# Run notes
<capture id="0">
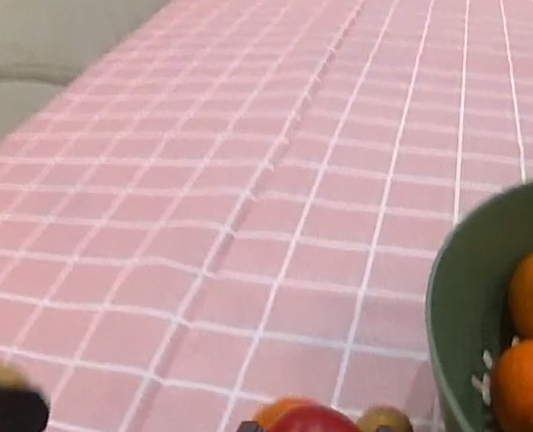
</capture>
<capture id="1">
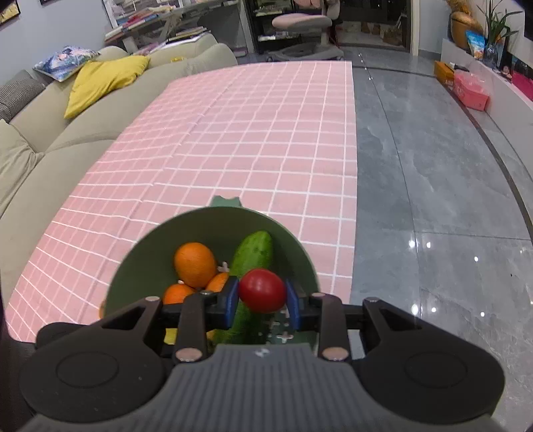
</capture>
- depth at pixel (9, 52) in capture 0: 77.8 cm.
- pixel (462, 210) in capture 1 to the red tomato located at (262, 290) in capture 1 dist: 94.0 cm.
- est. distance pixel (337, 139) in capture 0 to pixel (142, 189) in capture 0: 15.0 cm.
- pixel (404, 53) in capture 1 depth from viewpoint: 182.3 cm.
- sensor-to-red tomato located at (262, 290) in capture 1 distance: 13.0 cm.
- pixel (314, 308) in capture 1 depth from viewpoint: 9.9 cm.
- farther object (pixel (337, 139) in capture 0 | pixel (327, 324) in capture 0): Pixel (337, 139) in capture 0.
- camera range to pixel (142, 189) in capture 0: 42.4 cm.
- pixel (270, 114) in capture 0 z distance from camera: 49.0 cm.
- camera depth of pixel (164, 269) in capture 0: 34.5 cm.
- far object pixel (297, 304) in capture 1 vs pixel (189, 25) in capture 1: Pixel (189, 25) in capture 1.
